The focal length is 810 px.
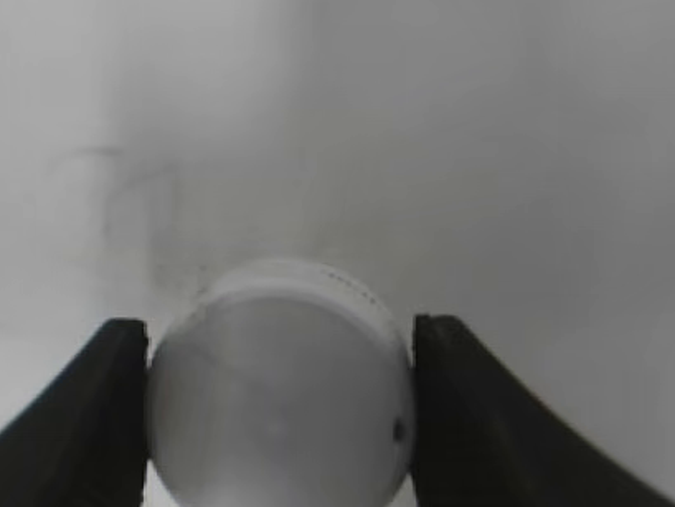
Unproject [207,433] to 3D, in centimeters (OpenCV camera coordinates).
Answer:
(-1.7, 2.4, 10.8)

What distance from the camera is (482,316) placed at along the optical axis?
13.4 centimetres

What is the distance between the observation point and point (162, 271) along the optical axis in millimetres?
133

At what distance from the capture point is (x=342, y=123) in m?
0.13

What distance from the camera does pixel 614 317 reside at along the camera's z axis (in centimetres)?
13.4

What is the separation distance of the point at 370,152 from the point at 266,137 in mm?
17

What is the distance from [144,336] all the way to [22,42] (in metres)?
0.05

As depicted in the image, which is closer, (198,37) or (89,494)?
(89,494)

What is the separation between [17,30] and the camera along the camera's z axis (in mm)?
123

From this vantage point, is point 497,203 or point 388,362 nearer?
point 388,362

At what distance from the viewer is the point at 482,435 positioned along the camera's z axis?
89 mm

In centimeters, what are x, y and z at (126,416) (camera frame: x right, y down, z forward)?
(-2.6, 2.0, 10.1)

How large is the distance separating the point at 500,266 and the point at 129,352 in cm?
6.1

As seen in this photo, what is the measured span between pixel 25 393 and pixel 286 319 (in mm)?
59

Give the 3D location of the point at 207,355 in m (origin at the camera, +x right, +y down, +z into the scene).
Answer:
(-0.017, 0.013, 0.106)

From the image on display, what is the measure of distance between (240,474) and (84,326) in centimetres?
4.3

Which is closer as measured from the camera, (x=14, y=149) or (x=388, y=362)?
(x=388, y=362)

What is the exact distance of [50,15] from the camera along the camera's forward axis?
0.12 m

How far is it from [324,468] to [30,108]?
72 mm

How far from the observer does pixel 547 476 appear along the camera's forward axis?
0.08 metres

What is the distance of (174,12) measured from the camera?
122 mm
